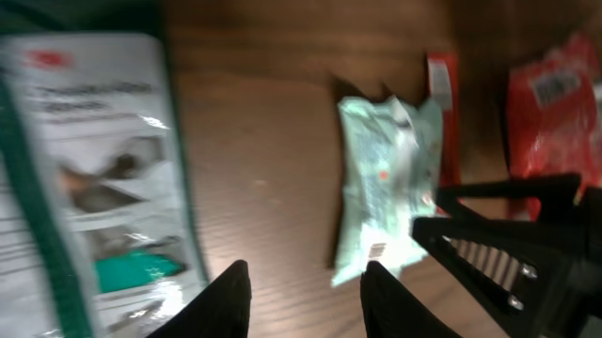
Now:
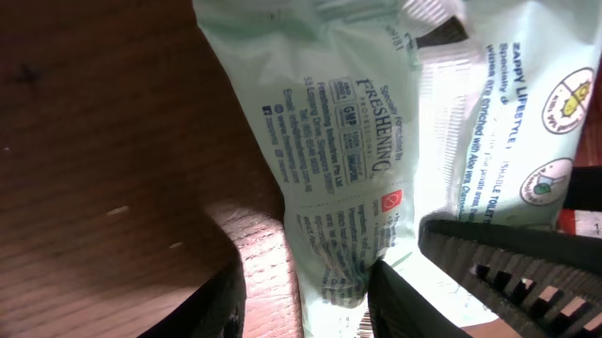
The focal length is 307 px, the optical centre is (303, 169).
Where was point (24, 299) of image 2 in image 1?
[216, 214]
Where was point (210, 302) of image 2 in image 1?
on the gripper
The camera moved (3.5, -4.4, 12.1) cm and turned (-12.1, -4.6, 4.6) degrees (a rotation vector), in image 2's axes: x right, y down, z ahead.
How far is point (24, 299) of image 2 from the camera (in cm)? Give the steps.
Same point in image 1: (216, 214)
Lens distortion: small
Corrected for the turn = (216, 214) rotated by (12.1, 4.6, -4.6) degrees = (244, 154)
Parallax in x = 244 − 24 = 220 px
Pixels from centre = 244 − 303 = -59 px
Depth = (focal length × move right − pixels from centre × move ahead) / parallax = (307 × 3.5 − (-59) × 12.1) / 220 = (1074.5 − (-713.9)) / 220 = 1788.4 / 220 = 8.1 cm
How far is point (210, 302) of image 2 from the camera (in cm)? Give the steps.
Same point in image 1: it moves with the camera, so can't triangulate
Depth ≈ 6.6 cm
